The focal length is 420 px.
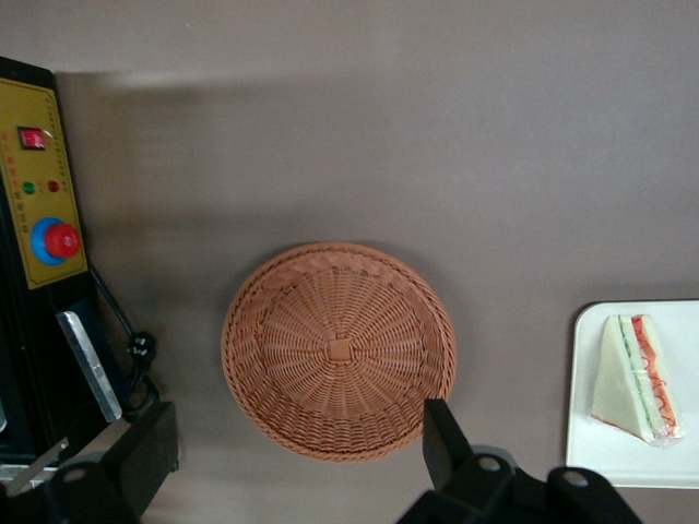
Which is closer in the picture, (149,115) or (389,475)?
(149,115)

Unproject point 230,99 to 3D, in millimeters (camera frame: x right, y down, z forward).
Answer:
(-149, -206, 518)

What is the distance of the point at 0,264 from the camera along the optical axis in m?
0.454

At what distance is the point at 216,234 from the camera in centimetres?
56.0

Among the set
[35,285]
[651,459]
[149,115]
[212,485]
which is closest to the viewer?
[35,285]

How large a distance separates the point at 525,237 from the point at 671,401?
239 millimetres

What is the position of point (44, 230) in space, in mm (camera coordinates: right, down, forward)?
(-366, -44, 499)

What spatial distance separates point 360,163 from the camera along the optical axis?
0.519 m

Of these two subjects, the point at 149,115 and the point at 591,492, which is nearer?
the point at 591,492

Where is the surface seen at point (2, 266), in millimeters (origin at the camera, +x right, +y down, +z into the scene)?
(-378, -1, 455)

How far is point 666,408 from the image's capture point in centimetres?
46.5

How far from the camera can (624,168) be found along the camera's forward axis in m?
0.490

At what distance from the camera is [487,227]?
1.712ft

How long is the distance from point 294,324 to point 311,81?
0.305m

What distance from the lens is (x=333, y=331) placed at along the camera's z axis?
55.8 cm

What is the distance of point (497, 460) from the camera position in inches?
4.11

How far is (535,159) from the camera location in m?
0.498

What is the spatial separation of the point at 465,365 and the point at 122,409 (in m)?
0.479

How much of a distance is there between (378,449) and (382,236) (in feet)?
0.904

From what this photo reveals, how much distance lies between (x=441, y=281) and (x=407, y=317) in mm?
63

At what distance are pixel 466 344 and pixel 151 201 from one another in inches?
18.08

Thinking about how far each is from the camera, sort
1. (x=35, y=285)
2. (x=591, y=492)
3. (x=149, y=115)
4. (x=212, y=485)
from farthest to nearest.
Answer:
(x=212, y=485) → (x=149, y=115) → (x=35, y=285) → (x=591, y=492)

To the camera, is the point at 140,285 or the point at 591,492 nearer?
the point at 591,492
